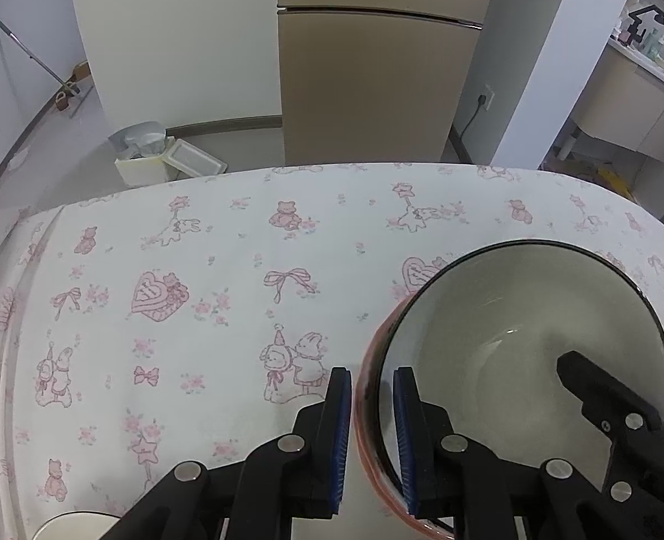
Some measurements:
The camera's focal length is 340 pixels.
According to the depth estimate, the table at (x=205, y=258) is 23.7 cm from the camera.
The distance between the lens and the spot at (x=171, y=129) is 145.0 cm.
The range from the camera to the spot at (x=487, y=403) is 13.2 cm.
